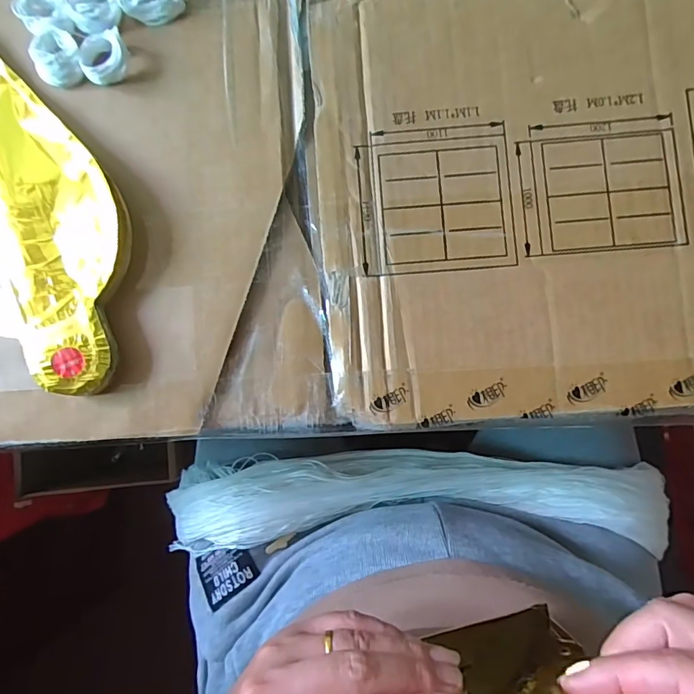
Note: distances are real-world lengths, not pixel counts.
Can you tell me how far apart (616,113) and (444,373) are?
17.1 centimetres

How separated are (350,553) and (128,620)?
109.9 centimetres

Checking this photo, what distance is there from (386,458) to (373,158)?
0.27 meters

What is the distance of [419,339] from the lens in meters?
0.25

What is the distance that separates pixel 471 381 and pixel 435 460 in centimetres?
20.5

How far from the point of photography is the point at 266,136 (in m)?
0.26

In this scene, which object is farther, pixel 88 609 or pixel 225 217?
pixel 88 609

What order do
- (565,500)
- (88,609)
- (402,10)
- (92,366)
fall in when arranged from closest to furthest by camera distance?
1. (92,366)
2. (402,10)
3. (565,500)
4. (88,609)

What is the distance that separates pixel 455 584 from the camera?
0.29 m

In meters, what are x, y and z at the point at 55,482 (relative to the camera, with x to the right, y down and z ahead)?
(-0.463, 0.215, 0.739)

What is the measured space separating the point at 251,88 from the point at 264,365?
0.16 meters

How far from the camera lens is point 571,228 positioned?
25.0 centimetres

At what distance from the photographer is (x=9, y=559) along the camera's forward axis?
3.185ft

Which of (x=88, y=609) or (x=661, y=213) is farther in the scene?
(x=88, y=609)

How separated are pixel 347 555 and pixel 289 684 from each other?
14.7 centimetres

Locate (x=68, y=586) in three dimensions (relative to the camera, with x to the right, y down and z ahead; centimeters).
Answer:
(-60.7, 52.3, 101.6)

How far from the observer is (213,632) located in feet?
1.17

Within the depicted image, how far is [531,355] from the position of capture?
24.5 cm

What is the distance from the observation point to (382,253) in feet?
0.83

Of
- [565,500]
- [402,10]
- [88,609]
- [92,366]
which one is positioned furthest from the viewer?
[88,609]

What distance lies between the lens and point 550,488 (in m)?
0.41

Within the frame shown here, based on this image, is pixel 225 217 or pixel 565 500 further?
pixel 565 500

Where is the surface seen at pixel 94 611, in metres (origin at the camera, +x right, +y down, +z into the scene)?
(-0.583, 0.609, 1.075)
